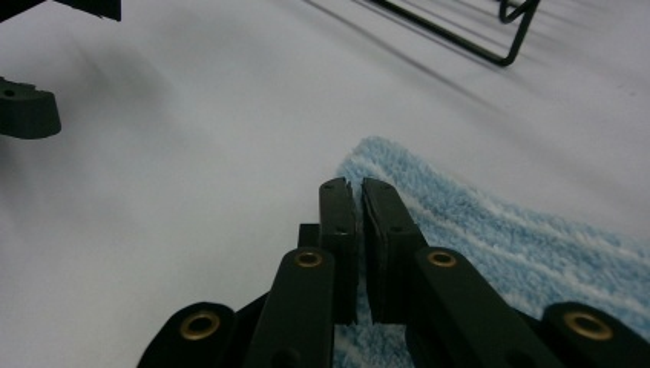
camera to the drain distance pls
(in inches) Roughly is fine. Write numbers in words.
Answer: Not found.
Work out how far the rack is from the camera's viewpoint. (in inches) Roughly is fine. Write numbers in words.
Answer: Seven inches.
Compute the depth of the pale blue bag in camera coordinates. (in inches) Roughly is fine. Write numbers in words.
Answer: Not in frame.
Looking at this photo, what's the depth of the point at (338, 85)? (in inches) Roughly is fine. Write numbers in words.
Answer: Seven inches.
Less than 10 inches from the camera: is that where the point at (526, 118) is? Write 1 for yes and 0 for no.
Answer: 1
